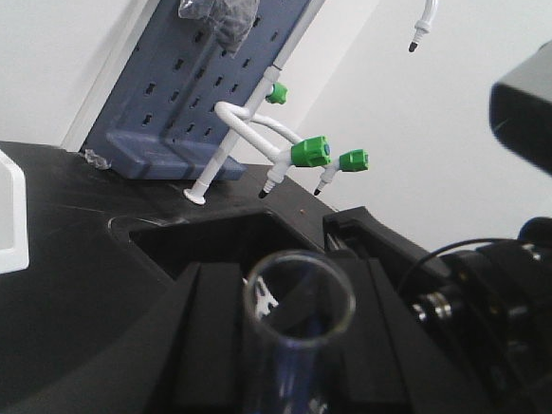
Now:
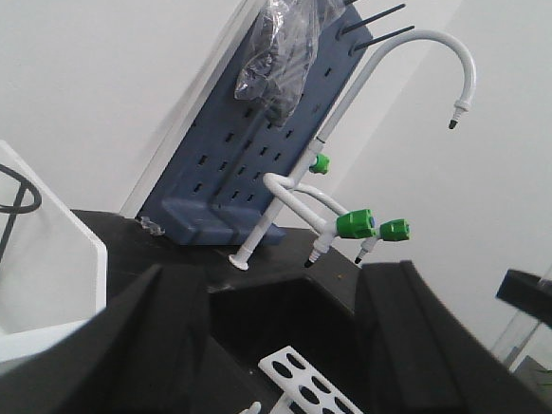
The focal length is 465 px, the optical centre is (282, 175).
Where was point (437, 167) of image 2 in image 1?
[401, 100]
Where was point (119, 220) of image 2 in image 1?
[60, 153]
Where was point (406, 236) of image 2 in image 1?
[365, 167]
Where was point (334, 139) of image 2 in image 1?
[294, 69]
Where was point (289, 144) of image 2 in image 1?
[247, 75]
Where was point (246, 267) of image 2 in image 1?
[202, 201]
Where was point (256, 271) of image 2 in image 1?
[214, 205]
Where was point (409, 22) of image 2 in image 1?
out of view
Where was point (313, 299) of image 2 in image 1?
[274, 233]
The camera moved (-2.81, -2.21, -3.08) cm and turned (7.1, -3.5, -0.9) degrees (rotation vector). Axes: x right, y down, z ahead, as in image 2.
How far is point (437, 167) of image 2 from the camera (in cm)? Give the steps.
Match in image 1: (401, 100)
Lens distortion: small
Corrected for the turn = (401, 100) rotated by (-7.1, 3.5, 0.9) degrees = (431, 160)
Disparity in y = 160 - 167 = -7 px, too small to triangulate
Depth by eye ≈ 135.4 cm
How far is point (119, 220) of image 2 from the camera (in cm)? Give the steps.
Match in image 1: (60, 153)
Lens distortion: small
Corrected for the turn = (60, 153) rotated by (-7.1, 3.5, 0.9) degrees = (94, 207)
Disparity in x = 94 - 119 = -25 px
Pixels from centre = 94 - 282 = -188 px
Depth = (focal length * move right - pixels from centre * move ahead) / disparity = (465 * (-2.81) - (-188) * (-3.08)) / (-25) = (-1306.65 - 579.04) / (-25) = -1885.69 / (-25) = 75.4 cm
